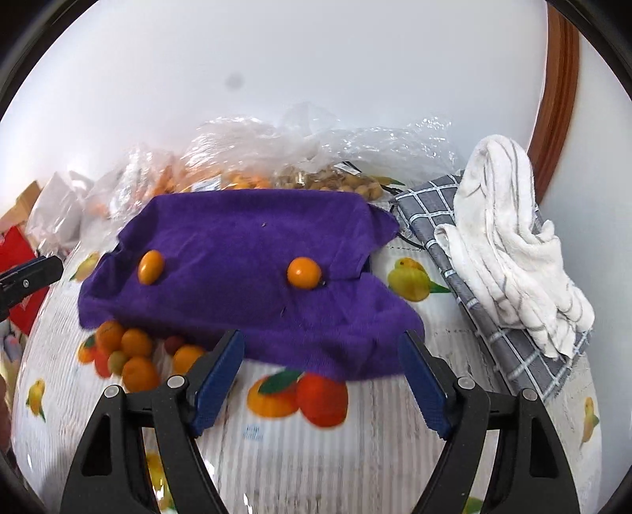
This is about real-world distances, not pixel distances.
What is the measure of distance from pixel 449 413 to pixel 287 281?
20.6cm

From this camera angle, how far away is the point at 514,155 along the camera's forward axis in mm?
190

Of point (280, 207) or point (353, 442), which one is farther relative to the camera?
point (280, 207)

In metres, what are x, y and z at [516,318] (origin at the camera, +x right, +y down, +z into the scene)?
(0.193, 0.049, 0.180)

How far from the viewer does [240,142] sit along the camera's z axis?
1.102 feet

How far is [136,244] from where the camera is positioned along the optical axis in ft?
0.888

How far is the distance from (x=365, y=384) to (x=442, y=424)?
0.445 ft

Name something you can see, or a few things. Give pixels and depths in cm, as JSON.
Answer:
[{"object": "crumpled white towel", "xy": [510, 244], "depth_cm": 19.0}, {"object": "rounder fruit", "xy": [304, 273], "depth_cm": 23.1}, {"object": "grey checked towel", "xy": [464, 290], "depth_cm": 21.8}]

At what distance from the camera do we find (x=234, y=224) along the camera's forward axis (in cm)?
31.5

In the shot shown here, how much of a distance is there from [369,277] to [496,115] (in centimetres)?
43.2

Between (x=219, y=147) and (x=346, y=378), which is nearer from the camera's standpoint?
(x=346, y=378)

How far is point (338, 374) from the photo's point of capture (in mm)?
187

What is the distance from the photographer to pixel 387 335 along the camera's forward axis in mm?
178

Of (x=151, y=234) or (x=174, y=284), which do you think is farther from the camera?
(x=151, y=234)

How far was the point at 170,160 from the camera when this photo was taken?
1.138 feet

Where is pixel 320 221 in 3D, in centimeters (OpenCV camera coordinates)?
(-0.1, -6.1, 31.3)

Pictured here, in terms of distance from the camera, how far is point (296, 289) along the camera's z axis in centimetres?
24.3

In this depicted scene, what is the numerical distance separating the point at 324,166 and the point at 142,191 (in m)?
0.317
